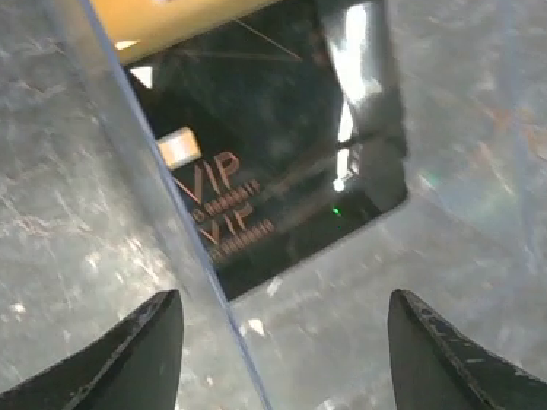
Q: What's the distance between pixel x=470, y=295 and pixel x=38, y=202 (cm)? Round it. Tell me briefly.
A: About 19 cm.
Q: whats closer to the camera pixel x=514, y=16 or pixel x=140, y=105
Tell me briefly.
A: Pixel x=140, y=105, I think.
Q: Looking at this photo, what's the depth of pixel x=461, y=70 (cm)? Round it. Tell me briefly.
A: 23 cm.
Q: which of pixel x=470, y=295 and pixel x=152, y=51 does the camera see from farther away
Tell me briefly.
A: My answer is pixel x=470, y=295.
Q: How far apart, point to point, are pixel x=461, y=70 and pixel x=140, y=105 (cm)? Round it. Tell me briefly.
A: 12 cm
